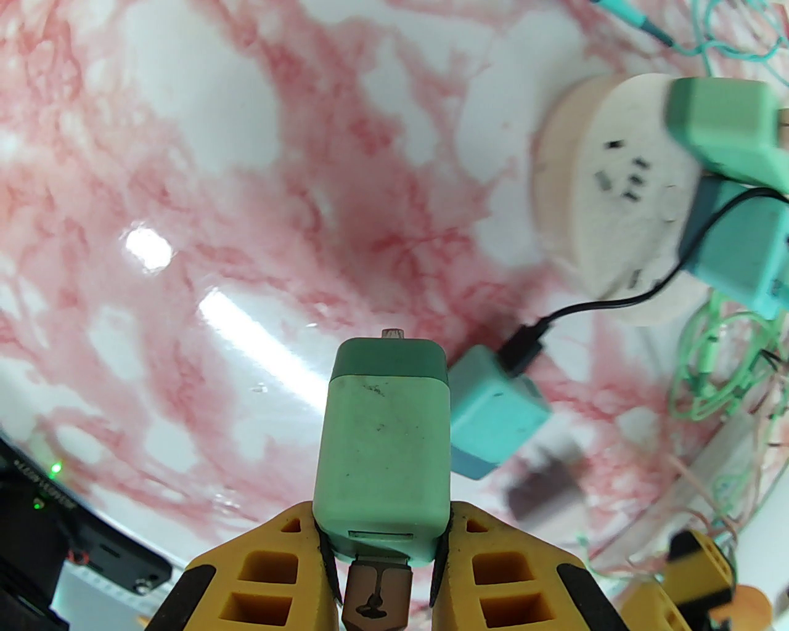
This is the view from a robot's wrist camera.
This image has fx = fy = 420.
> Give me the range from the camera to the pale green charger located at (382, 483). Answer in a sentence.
The pale green charger located at (382, 483) appears at a camera distance of 7.2cm.
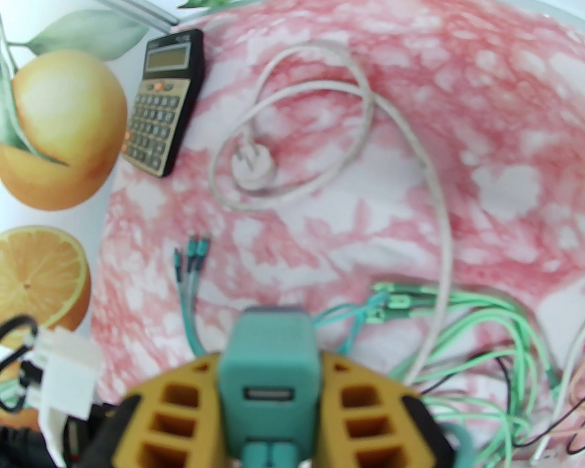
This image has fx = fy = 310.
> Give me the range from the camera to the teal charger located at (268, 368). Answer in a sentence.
The teal charger located at (268, 368) appears at a camera distance of 6.4cm.
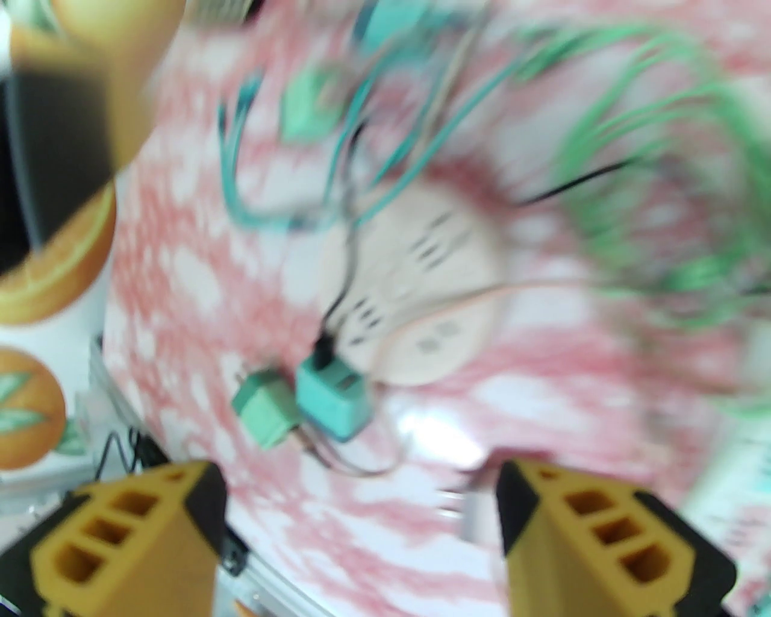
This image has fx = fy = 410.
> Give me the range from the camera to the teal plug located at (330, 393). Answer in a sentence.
The teal plug located at (330, 393) appears at a camera distance of 21.2cm.
